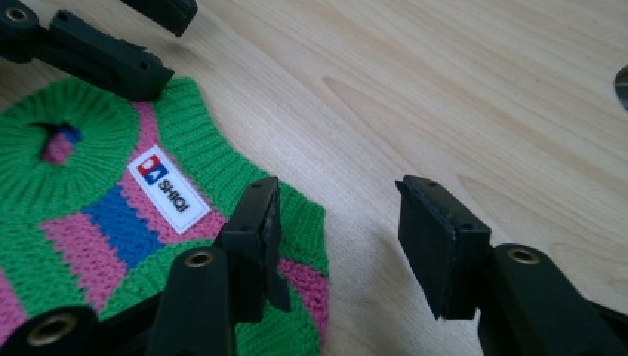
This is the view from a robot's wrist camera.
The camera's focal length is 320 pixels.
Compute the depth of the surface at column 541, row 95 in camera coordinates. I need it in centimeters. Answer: 14.8 centimetres
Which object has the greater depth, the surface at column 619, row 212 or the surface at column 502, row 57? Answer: the surface at column 502, row 57
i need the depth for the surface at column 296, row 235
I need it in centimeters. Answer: 9.9 centimetres
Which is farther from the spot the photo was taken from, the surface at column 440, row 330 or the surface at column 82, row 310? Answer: the surface at column 440, row 330
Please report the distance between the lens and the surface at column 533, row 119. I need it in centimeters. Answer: 14.2 centimetres
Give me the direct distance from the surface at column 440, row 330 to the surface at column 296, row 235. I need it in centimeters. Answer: 5.7 centimetres
